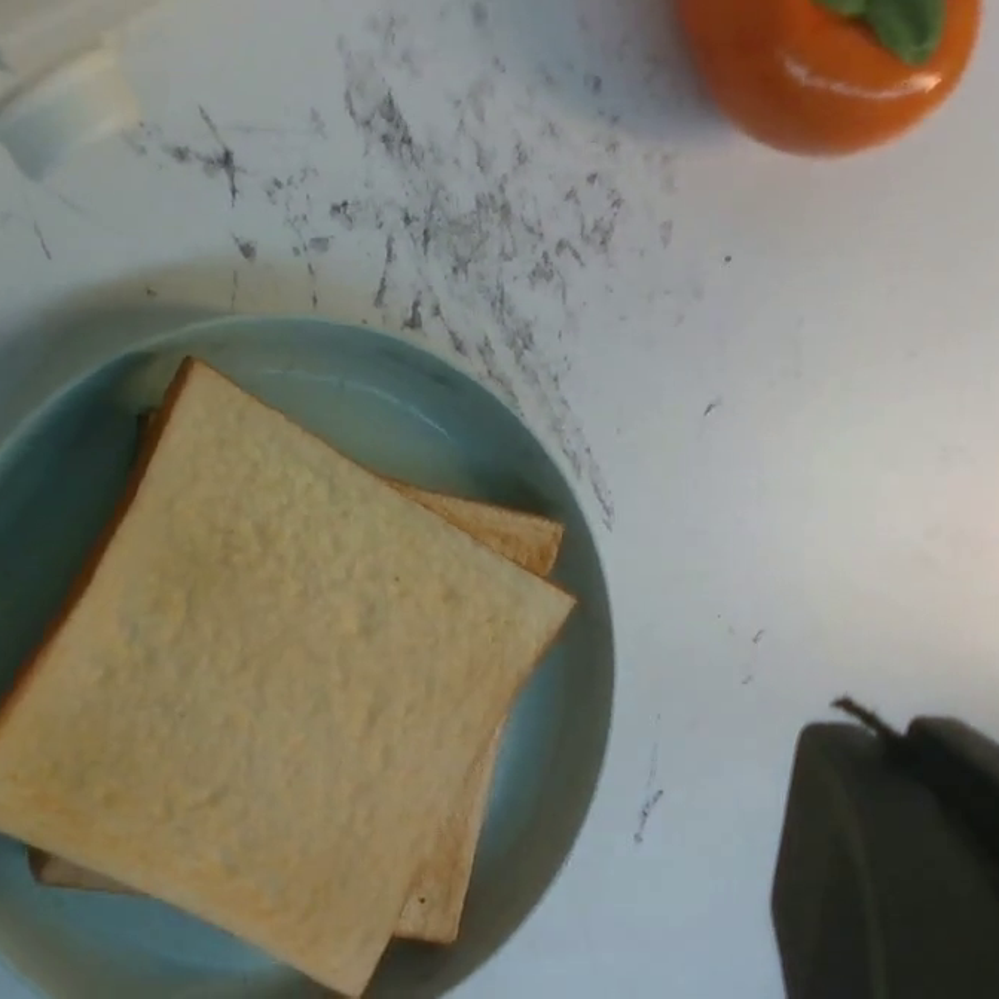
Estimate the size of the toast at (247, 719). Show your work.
True size ≈ 11.1 cm
Opposite edges: (151, 893), (381, 482)
Size in the image = √((381 - 151)² + (893 - 482)²) = 471 px
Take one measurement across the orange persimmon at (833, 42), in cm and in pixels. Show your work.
True size ≈ 7.4 cm
Opposite edges: (687, 42), (974, 42)
Size in the image = 974 - 687 = 287 px
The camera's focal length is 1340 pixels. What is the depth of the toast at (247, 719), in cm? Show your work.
Depth = focal length × true size / size in the image = 1340 × 11.1 / 471 = 31.6 cm
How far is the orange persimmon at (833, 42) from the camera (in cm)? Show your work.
Depth = focal length × true size / size in the image = 1340 × 7.4 / 287 = 34.6 cm
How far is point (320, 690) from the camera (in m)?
0.325
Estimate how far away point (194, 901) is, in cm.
31.7
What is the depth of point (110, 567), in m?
0.306
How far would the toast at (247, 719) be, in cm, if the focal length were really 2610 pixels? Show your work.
Depth = focal length × true size / size in the image = 2610 × 11.1 / 471 = 61.5 cm
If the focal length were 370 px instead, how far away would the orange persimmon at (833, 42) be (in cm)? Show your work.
Depth = focal length × true size / size in the image = 370 × 7.4 / 287 = 9.5 cm
